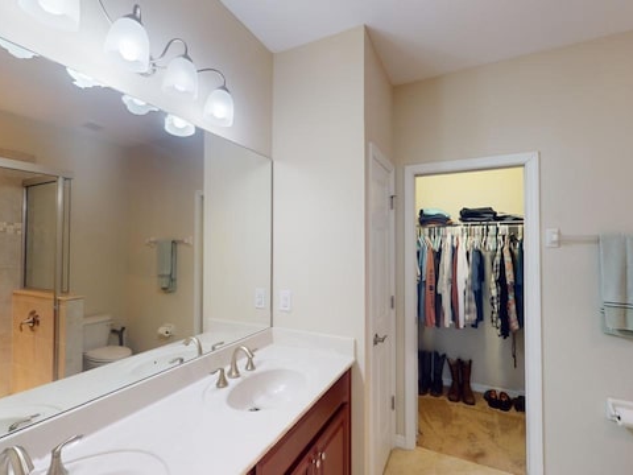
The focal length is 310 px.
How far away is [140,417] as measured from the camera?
3.47 feet

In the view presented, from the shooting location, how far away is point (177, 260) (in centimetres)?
139

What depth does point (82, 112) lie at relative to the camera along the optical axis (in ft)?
3.41

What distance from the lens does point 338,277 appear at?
5.57 ft

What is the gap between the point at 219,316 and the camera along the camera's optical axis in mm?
1593

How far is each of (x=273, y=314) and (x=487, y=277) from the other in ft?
6.87

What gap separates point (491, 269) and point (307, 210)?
200 centimetres

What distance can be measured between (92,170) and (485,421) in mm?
3206

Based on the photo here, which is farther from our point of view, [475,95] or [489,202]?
[489,202]

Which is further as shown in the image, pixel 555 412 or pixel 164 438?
pixel 555 412

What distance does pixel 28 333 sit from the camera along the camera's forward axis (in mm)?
910

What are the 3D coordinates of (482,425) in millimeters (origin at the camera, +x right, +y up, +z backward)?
(1334, -1522, -2561)

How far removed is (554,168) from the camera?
1934 millimetres

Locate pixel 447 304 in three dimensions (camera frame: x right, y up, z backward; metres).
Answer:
(1.17, -0.60, -2.83)

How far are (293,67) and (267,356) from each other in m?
1.66

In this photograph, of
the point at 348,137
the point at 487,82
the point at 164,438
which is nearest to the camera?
the point at 164,438

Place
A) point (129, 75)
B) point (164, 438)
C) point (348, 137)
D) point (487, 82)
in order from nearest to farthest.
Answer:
point (164, 438)
point (129, 75)
point (348, 137)
point (487, 82)

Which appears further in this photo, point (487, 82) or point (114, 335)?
point (487, 82)

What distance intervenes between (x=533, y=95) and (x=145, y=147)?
225 cm

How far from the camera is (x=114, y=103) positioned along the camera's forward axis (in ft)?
3.65

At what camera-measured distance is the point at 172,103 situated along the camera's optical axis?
127cm

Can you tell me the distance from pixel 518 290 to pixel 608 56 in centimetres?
177

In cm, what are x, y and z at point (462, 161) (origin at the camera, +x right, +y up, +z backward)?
(99, 52, -215)
